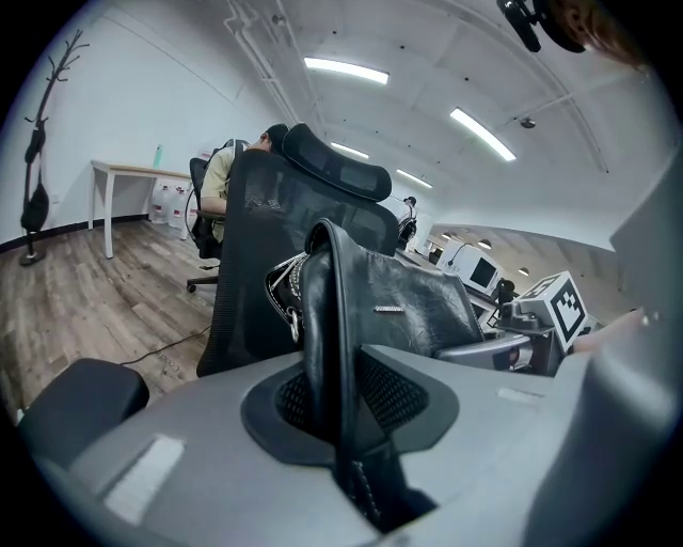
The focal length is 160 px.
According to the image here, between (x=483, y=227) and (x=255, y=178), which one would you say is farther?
(x=483, y=227)

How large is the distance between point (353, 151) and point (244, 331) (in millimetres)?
5362

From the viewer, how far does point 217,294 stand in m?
0.25

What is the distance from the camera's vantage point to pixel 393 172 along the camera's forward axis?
4390mm

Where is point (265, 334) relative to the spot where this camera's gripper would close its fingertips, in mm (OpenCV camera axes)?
(-165, 76, 184)

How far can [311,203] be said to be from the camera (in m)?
0.39

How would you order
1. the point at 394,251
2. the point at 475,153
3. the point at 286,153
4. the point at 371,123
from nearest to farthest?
the point at 286,153
the point at 394,251
the point at 475,153
the point at 371,123

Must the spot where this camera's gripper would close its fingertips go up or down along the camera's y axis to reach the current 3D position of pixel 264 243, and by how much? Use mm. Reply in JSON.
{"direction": "up", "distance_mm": 111}

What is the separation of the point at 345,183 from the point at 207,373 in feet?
1.92

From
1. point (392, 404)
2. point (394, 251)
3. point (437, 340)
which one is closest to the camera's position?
point (392, 404)

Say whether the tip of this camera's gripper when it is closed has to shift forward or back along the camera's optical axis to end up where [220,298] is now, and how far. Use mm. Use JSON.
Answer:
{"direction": "forward", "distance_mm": 139}

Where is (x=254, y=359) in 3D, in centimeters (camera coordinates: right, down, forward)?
(-18.0, 18.0, 27.8)

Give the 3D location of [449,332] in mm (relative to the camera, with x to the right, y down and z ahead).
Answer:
(113, 66, 146)

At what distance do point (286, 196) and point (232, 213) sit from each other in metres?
0.13

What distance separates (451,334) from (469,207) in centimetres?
584.7

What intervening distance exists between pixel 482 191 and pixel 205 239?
594.4 centimetres

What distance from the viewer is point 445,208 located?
4845 mm

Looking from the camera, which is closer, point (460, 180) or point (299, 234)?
point (299, 234)

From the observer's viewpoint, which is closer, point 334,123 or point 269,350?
point 269,350

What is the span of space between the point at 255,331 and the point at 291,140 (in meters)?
0.46

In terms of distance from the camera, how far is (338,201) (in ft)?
1.45

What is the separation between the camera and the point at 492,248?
4.14m

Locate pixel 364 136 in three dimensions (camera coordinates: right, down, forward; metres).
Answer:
(0.617, -3.918, 3.866)

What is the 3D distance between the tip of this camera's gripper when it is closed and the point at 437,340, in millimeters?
98

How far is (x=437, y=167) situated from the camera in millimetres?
3953

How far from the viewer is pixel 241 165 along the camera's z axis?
0.945 feet

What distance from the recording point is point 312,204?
391 mm
